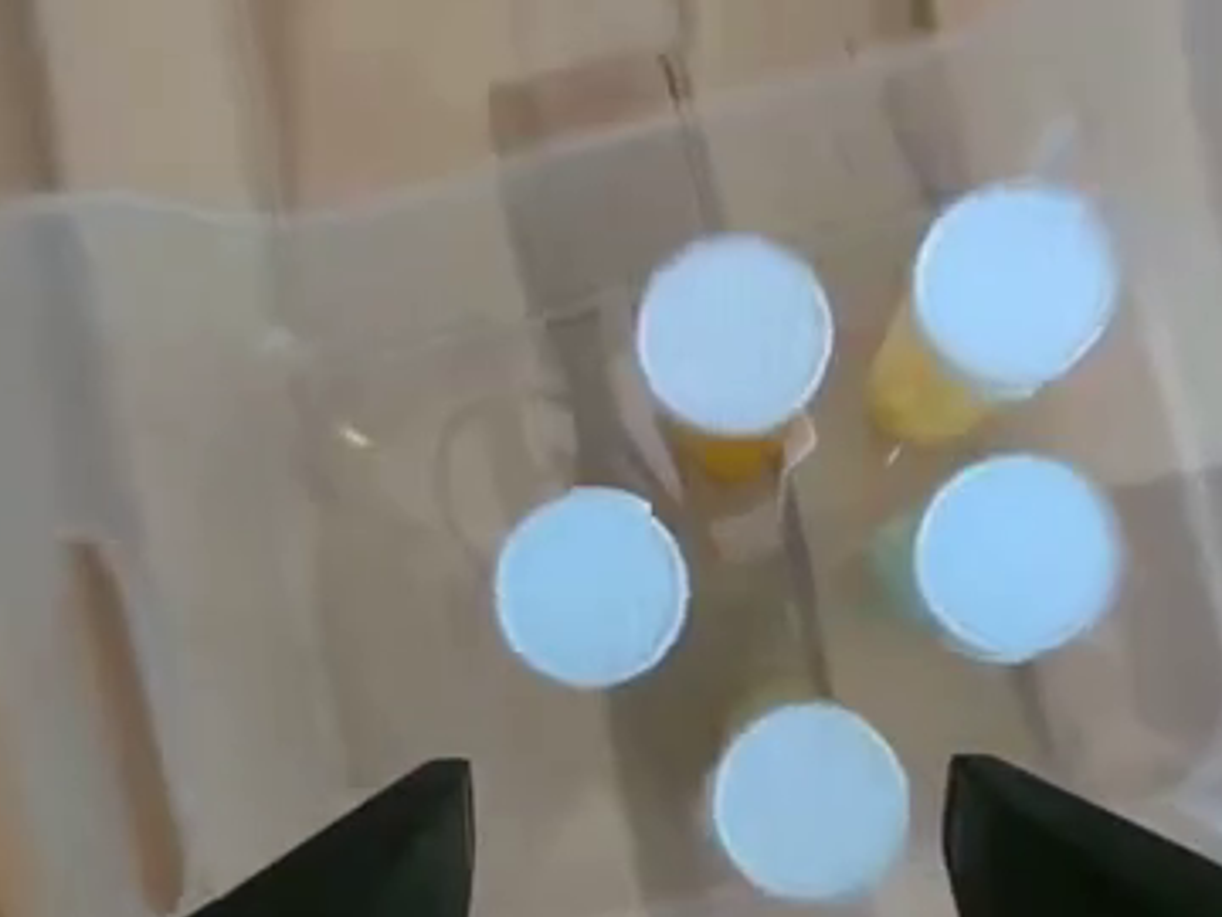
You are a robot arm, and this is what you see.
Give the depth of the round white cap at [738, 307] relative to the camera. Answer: 14.7 centimeters
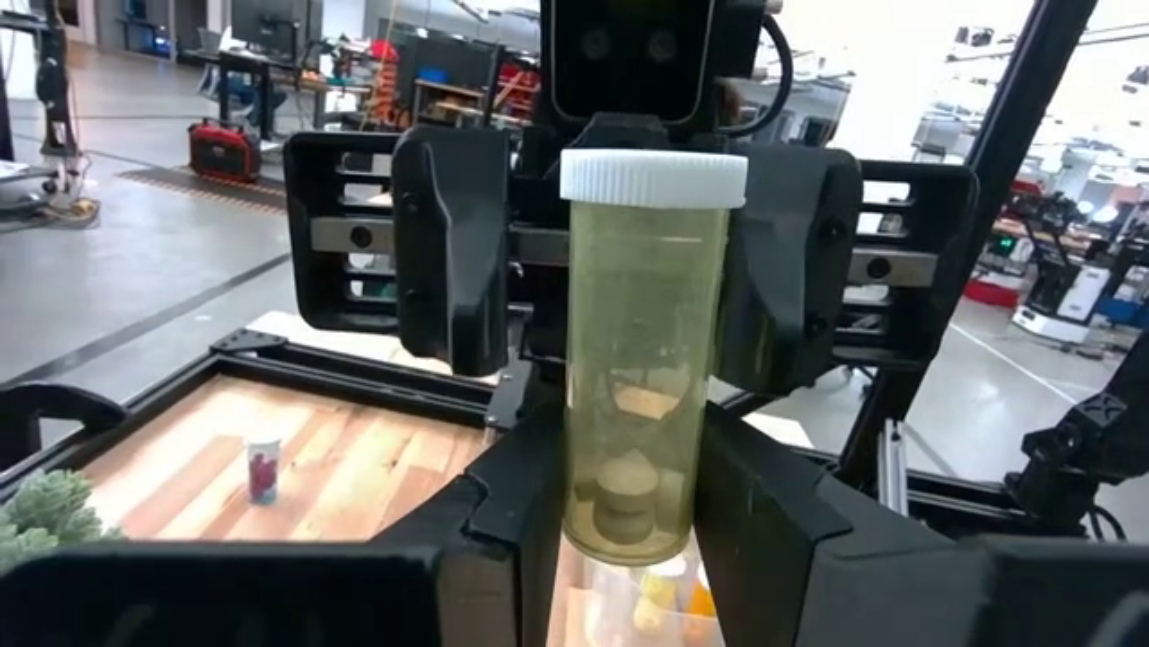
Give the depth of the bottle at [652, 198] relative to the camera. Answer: 7.7 centimeters
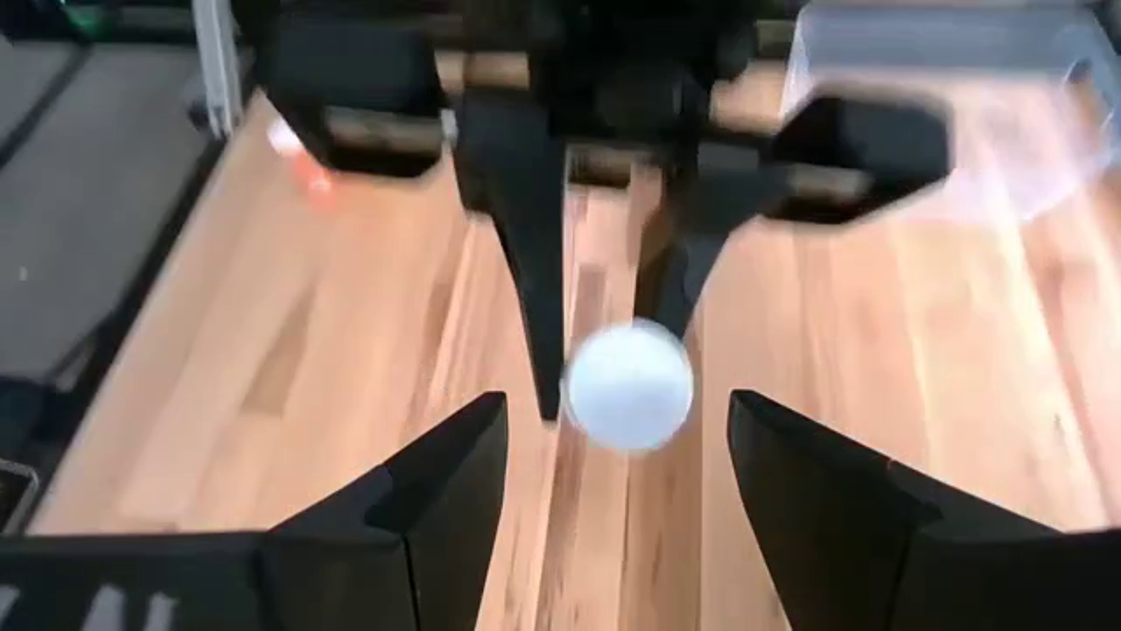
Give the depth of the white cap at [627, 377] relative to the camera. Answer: 12.2 centimeters
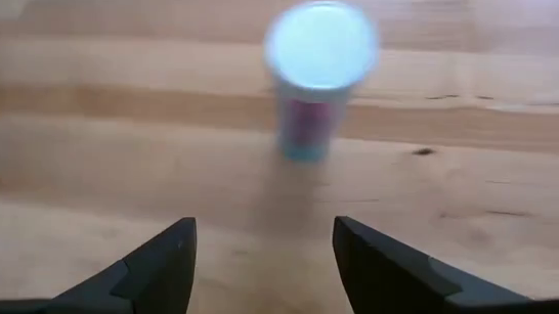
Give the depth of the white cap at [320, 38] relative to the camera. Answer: 8.2 centimeters
